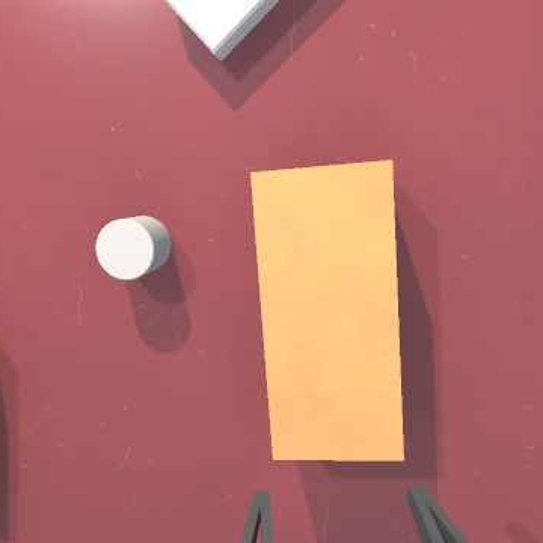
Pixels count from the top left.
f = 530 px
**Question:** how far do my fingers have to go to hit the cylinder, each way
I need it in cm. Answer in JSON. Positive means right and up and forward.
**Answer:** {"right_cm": -7.2, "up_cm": 3.0, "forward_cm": 11.0}

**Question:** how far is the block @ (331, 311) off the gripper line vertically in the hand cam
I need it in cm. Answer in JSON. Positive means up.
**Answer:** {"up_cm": 1.8}

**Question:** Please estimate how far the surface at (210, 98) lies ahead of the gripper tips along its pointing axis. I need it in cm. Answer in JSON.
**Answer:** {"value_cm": 14.6}

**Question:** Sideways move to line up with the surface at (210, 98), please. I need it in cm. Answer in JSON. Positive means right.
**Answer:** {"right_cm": -3.9}

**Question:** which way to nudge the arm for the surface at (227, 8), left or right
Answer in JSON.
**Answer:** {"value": "left"}

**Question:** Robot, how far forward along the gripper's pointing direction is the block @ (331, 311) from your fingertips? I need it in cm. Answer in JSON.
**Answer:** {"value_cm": 7.1}

